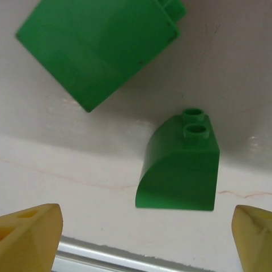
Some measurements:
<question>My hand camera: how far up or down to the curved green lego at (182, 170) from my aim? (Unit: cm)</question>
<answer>Up by 2.5 centimetres.</answer>
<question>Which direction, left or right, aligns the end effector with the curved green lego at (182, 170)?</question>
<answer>Right.</answer>
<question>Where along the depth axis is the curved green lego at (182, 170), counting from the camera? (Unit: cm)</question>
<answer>Around 8.0 centimetres.</answer>
